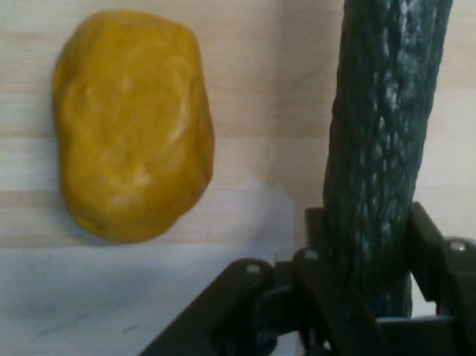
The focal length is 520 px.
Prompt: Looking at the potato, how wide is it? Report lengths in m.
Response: ~0.058m

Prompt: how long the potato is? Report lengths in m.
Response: ~0.089m

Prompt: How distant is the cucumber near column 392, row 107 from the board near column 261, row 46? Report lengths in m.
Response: ~0.111m

